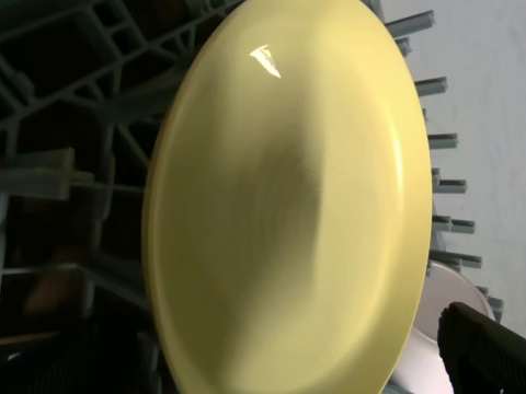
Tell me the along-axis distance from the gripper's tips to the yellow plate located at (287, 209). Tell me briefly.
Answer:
Roughly 6.6 cm.
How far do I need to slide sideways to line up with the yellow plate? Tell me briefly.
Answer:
About 0.3 cm right, I think.
